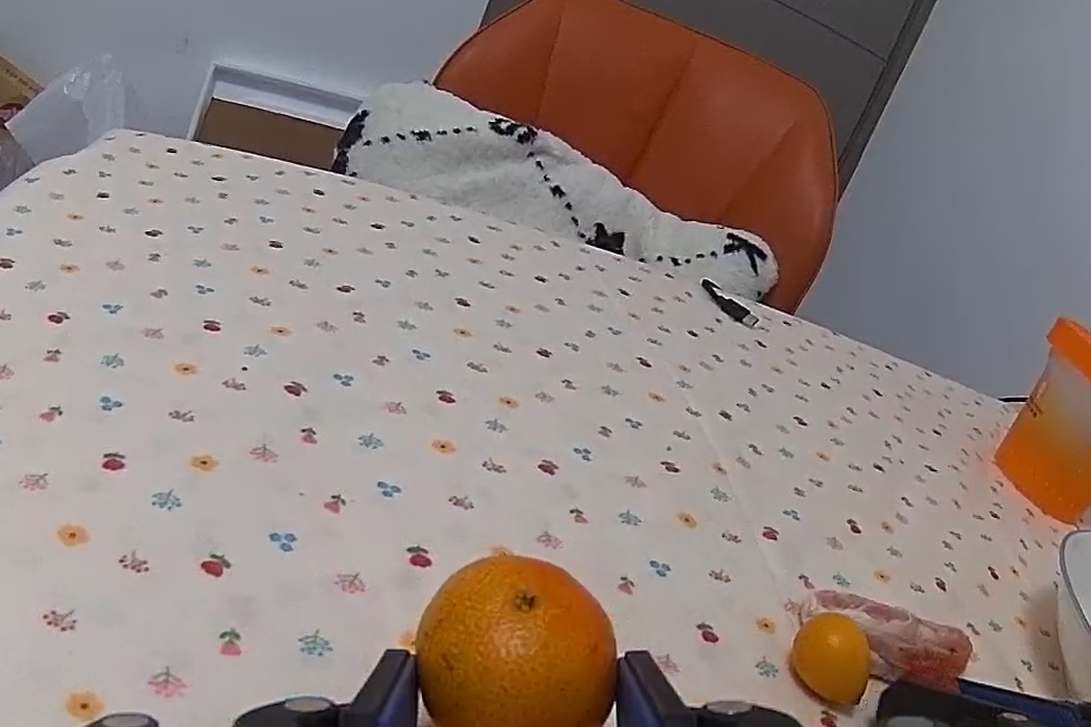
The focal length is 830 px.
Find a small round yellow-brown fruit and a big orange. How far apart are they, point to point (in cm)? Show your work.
Small round yellow-brown fruit: pixel (830, 652), depth ≈ 22.9 cm
Big orange: pixel (514, 642), depth ≈ 14.4 cm
Offset across the image ≈ 9.5 cm
Depth offset = 22.9 - 14.4 = 8.5 cm
Distance = √(offset across the image² + depth offset²) = √(9.5² + 8.5²) = 12.7 cm
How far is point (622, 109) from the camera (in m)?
0.91
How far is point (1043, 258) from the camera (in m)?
1.15
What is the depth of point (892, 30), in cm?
152.4
